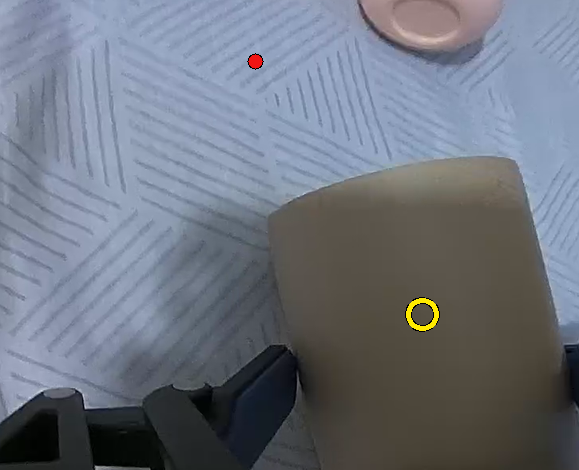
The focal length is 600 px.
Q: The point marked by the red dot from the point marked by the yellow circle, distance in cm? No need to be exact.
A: 13 centimetres
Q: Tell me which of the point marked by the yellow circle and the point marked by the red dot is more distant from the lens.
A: The point marked by the red dot
